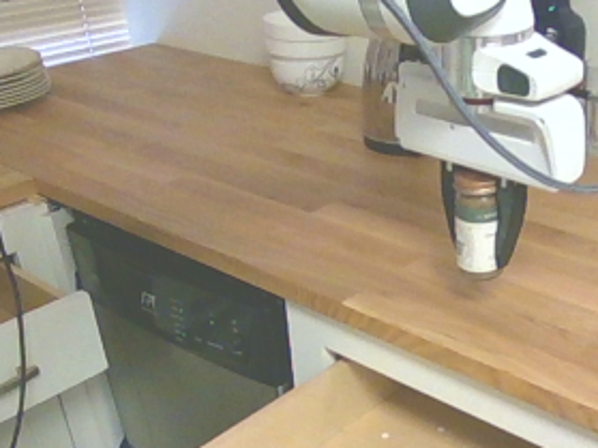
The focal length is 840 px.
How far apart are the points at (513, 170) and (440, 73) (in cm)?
10.3
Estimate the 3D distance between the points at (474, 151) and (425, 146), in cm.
6.2
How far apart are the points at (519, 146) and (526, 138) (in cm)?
1.1
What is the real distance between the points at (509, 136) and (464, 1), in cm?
14.4
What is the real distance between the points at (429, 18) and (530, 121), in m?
0.14
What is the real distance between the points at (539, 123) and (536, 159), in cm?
3.3
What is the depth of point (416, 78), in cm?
76.6
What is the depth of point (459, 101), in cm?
72.1
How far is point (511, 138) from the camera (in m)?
0.72
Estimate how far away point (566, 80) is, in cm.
67.3
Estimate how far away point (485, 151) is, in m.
0.74
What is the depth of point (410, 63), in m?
0.78
